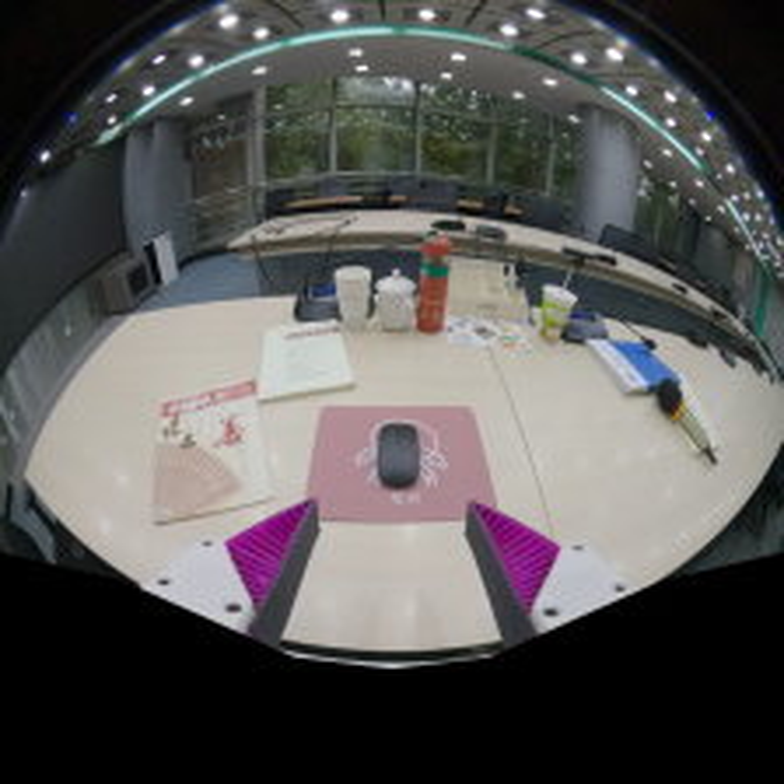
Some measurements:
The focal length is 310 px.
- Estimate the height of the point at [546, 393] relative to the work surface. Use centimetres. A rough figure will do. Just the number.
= 0
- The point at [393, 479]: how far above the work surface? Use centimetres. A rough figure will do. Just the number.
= 2
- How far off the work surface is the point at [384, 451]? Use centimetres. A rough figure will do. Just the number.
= 3
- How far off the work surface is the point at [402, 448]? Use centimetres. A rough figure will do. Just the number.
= 3
